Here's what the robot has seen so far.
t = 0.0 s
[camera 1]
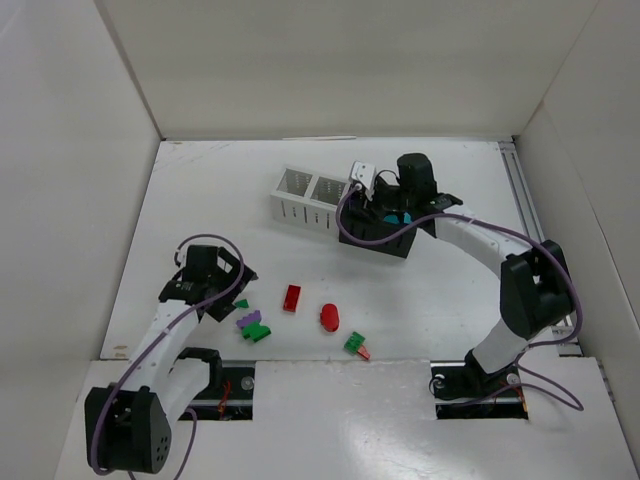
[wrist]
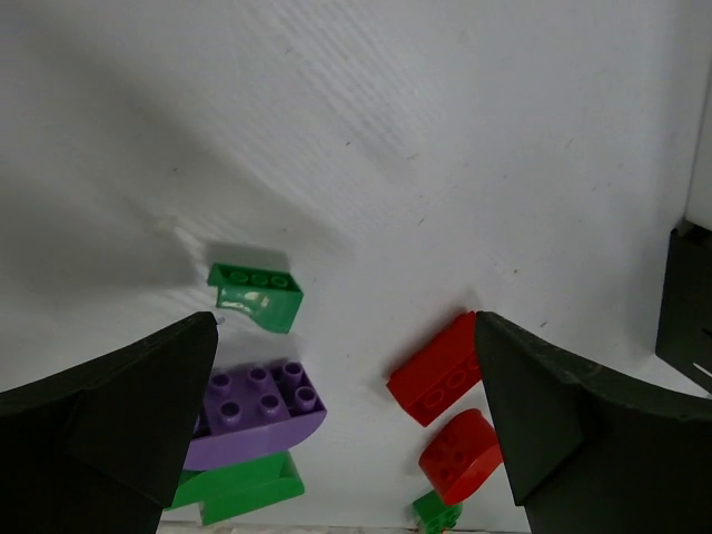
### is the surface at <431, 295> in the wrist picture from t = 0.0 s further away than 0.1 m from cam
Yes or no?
Yes.

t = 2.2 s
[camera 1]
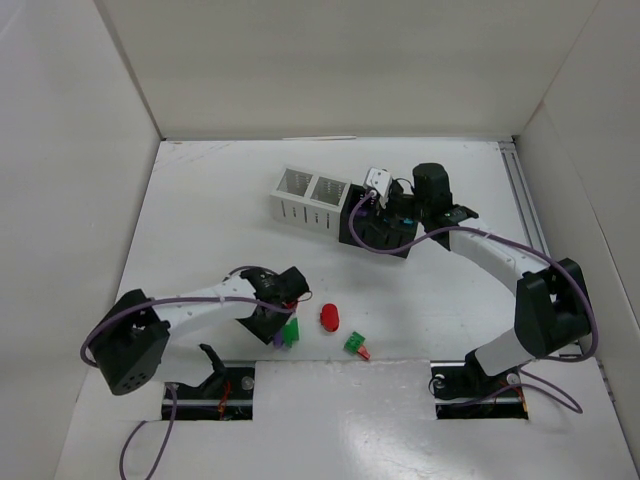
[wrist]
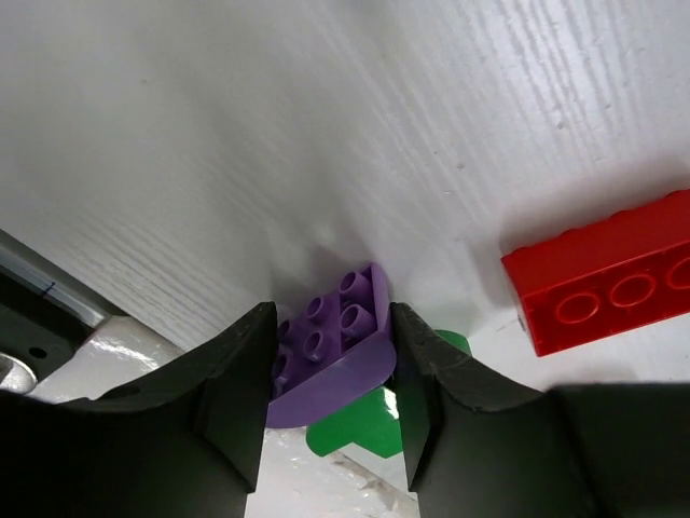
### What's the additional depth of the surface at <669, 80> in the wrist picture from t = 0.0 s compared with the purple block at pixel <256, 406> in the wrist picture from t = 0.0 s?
About 0.047 m.

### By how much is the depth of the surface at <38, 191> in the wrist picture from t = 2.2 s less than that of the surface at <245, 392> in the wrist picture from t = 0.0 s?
0.055 m.

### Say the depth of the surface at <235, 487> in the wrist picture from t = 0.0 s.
About 0.179 m.

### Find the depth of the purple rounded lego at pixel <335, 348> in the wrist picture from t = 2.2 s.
About 0.130 m.

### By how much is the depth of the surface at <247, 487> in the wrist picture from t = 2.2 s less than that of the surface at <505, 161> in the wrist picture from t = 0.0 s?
0.091 m.

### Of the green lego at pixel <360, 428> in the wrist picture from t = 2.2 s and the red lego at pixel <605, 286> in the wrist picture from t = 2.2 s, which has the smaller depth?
The red lego.

